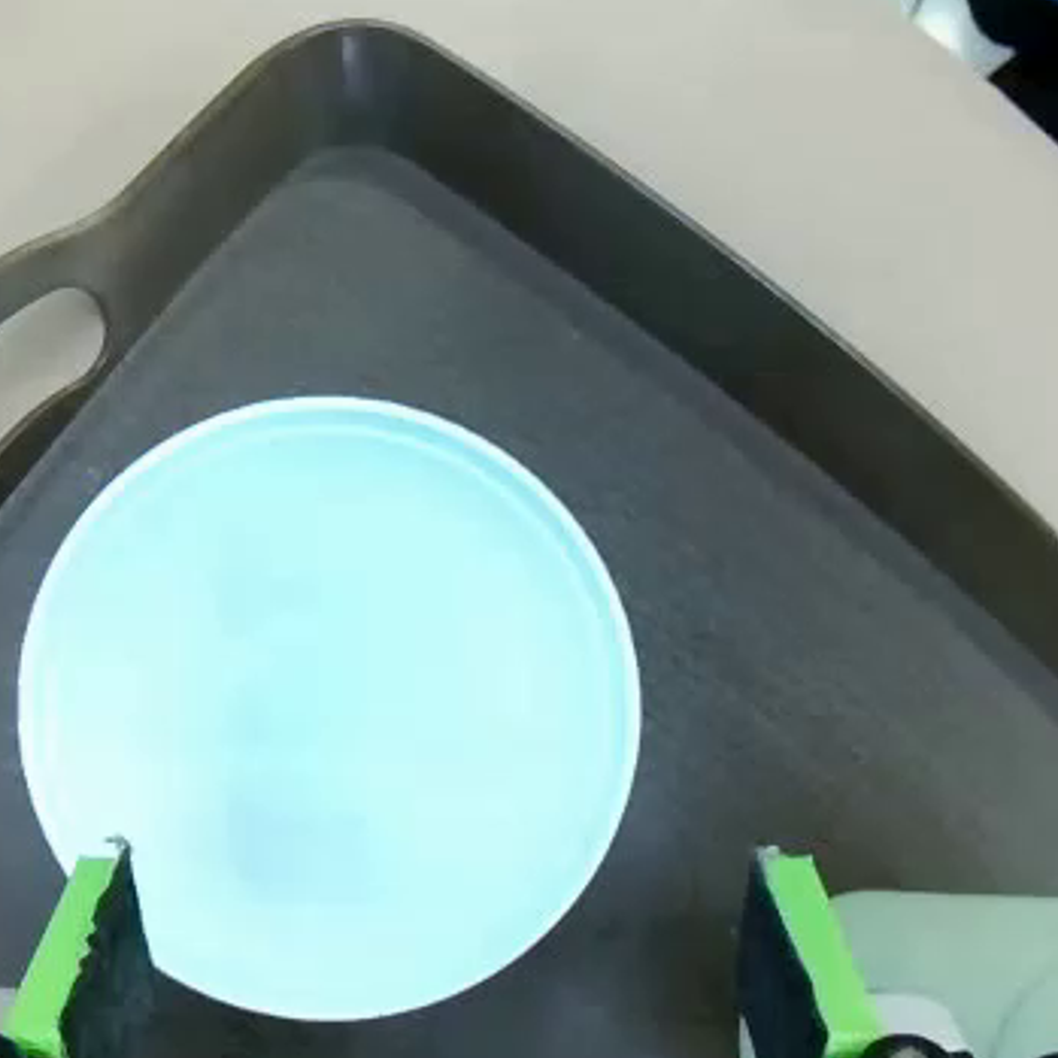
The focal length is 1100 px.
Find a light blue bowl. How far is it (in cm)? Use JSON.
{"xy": [331, 662], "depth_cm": 19.8}
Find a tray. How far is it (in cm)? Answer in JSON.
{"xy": [895, 689], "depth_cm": 26.6}
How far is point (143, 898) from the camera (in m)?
0.183
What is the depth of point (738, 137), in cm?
29.0
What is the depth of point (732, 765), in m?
0.256
